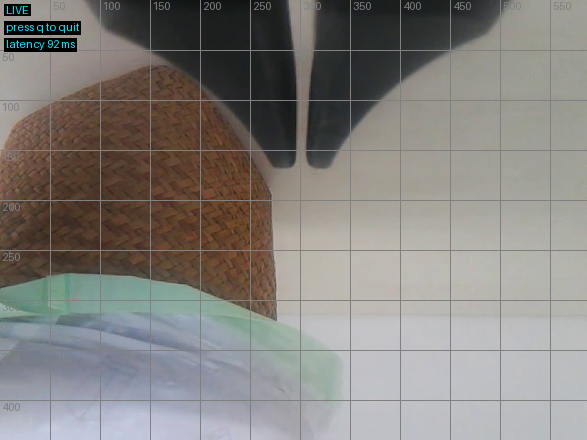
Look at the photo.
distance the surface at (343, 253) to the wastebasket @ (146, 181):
307 mm
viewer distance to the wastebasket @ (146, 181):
255 mm
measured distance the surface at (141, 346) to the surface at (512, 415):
537 mm
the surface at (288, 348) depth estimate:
254 mm
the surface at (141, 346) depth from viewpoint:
201 mm
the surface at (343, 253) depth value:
524 mm
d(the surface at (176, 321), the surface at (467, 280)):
454 mm
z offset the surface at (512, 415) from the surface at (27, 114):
228 mm
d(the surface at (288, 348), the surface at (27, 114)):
272 mm
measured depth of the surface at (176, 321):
209 mm
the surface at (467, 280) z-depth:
573 mm
